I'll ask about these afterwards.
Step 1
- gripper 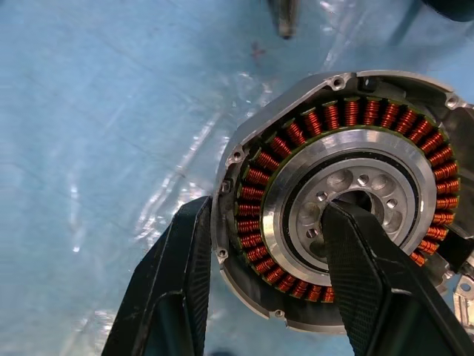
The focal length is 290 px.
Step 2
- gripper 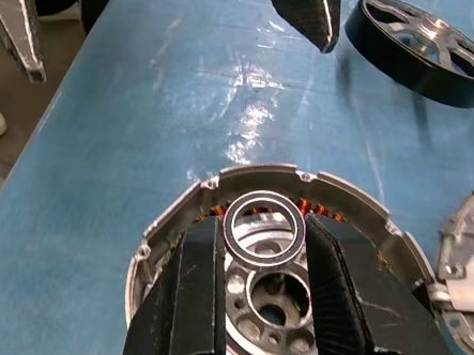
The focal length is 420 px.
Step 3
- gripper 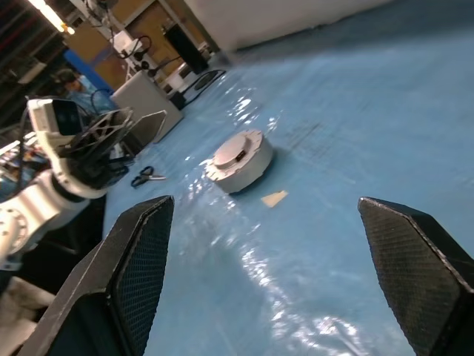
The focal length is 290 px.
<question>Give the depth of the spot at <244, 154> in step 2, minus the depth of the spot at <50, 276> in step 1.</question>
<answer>47 millimeters</answer>
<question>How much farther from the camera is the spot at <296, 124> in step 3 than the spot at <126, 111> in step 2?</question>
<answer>185 millimeters</answer>
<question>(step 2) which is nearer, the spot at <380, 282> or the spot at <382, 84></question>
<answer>the spot at <380, 282></answer>
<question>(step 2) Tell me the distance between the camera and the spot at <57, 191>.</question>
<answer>165 millimeters</answer>
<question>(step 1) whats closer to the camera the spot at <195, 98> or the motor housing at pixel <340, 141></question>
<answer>the motor housing at pixel <340, 141></answer>
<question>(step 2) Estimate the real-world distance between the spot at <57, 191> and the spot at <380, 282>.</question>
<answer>135 millimeters</answer>
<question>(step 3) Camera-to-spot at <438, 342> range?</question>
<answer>64 millimeters</answer>
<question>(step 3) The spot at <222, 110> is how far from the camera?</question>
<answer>609 millimeters</answer>
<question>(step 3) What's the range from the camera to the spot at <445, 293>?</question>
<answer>62 millimeters</answer>
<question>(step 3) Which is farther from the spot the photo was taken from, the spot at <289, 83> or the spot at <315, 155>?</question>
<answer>the spot at <289, 83></answer>
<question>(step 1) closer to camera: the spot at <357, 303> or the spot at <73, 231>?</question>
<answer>the spot at <357, 303></answer>
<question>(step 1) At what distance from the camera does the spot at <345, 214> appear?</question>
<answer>83 millimeters</answer>
